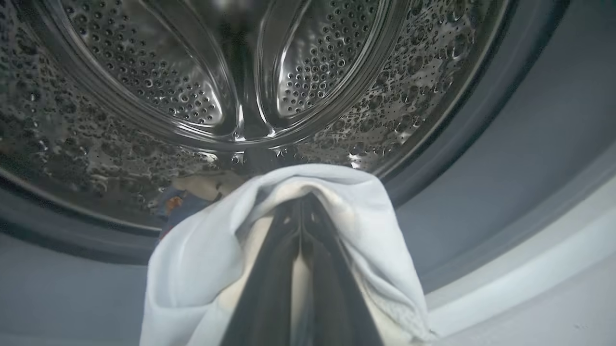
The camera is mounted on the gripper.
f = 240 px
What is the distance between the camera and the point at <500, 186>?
I'd say 5.5 in.
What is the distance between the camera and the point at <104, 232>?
I'd say 6.2 in.
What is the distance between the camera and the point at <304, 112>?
I'd say 17.1 in.
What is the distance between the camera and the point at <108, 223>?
I'd say 6.4 in.
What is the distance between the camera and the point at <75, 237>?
I'd say 5.7 in.
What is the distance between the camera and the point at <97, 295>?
I'd say 5.5 in.
